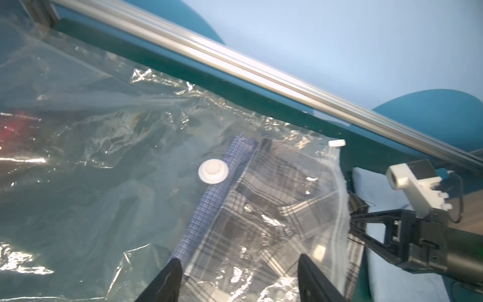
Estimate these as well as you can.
Is the round white valve on the left or right of the gripper as seen in the photo? -> left
Quick check: fingertips to the round white valve, along the approach axis, how far? Write numbers in words. -> sixteen centimetres
